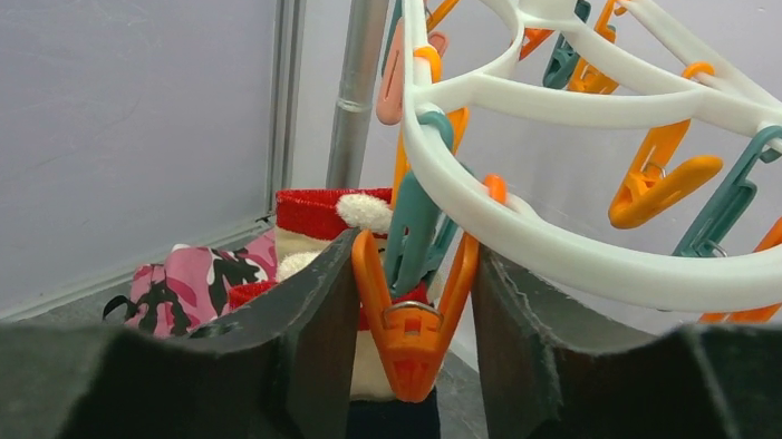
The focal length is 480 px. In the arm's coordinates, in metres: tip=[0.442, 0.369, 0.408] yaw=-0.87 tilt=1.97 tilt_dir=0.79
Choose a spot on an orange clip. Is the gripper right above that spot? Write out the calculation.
Orange clip: at (409, 342)
Where the gripper would land: (415, 237)
Gap right in the picture ≈ 0.003 m
Gap up in the picture ≈ -0.026 m
Picture right, in the arm's axes = (cos(yaw), sin(yaw)) = (cos(-0.87), sin(-0.87)) = (0.645, -0.764)
Picture up, in the arm's axes = (-sin(yaw), cos(yaw)) = (0.764, 0.645)
Move = gap right · picture right + gap up · picture up = 0.003 · (0.645, -0.764) + (-0.026) · (0.764, 0.645) = (-0.018, -0.019) m
Target = tip + move = (0.442, 0.369) + (-0.018, -0.019) = (0.424, 0.350) m
Length of the move = √((-0.018)² + (-0.019)²) = 0.026 m
Lined up (within 0.02 m)? 0.026 ≥ 0.02, so no
